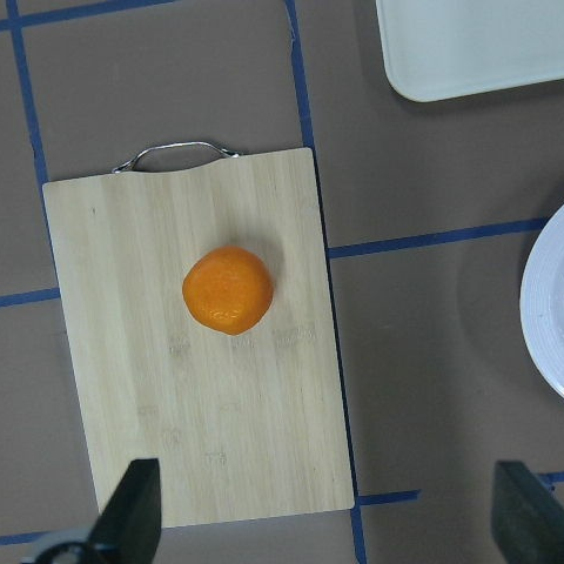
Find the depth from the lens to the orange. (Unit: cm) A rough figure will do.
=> 43 cm
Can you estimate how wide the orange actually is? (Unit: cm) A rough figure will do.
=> 7 cm
